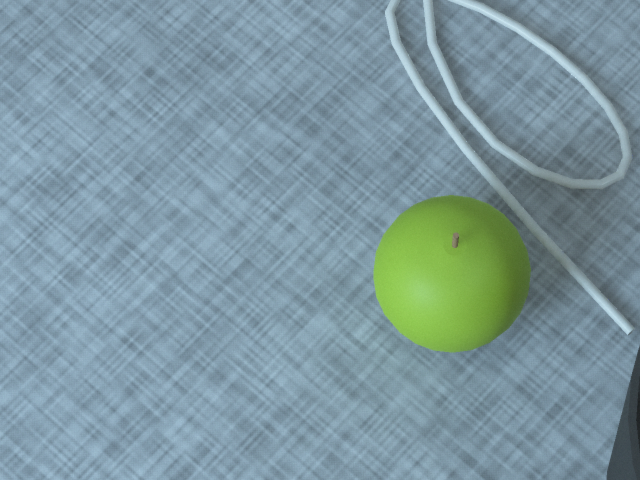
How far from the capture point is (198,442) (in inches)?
37.50

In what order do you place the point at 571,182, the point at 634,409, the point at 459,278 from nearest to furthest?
the point at 634,409 < the point at 459,278 < the point at 571,182

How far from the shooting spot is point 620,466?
86.7 cm

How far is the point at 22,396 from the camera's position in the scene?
0.962 m

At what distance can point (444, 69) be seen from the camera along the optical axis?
40.01 inches

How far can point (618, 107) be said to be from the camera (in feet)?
3.322

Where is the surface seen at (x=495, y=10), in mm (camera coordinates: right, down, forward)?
(80, -104, 1028)

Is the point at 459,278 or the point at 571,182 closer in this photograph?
the point at 459,278

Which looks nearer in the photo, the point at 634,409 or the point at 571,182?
the point at 634,409

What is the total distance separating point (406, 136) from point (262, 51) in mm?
78

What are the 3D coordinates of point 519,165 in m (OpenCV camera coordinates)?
(0.088, -0.033, 0.999)

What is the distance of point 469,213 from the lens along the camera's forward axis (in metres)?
0.930

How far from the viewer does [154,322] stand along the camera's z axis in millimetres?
974

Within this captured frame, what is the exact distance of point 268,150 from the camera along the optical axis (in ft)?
3.301

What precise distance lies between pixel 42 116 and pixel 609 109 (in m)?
0.253

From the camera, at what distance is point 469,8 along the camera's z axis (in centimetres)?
103.2

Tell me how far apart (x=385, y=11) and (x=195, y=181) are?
0.119 metres

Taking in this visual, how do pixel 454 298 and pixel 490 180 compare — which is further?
pixel 490 180

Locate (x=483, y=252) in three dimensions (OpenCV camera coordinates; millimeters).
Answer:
(66, 5, 921)

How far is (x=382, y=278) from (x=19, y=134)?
0.188 meters

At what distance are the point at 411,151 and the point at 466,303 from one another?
109 mm

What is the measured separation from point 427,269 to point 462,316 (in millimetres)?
24

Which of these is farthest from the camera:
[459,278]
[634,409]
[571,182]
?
[571,182]
